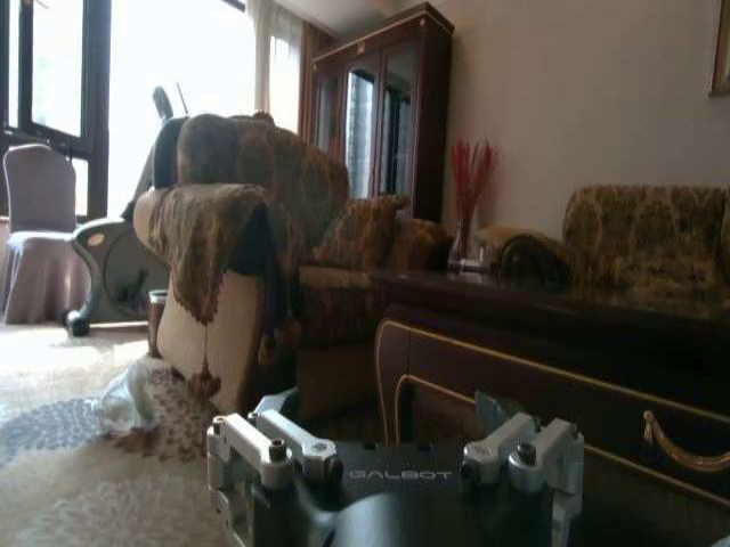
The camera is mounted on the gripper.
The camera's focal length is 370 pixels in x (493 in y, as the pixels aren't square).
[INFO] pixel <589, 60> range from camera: 2.5 m
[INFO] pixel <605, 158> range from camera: 2.4 m
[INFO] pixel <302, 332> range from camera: 1.3 m
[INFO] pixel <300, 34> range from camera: 4.0 m
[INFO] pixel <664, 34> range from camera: 2.2 m
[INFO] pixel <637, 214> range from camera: 2.0 m
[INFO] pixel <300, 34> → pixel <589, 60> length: 2.9 m
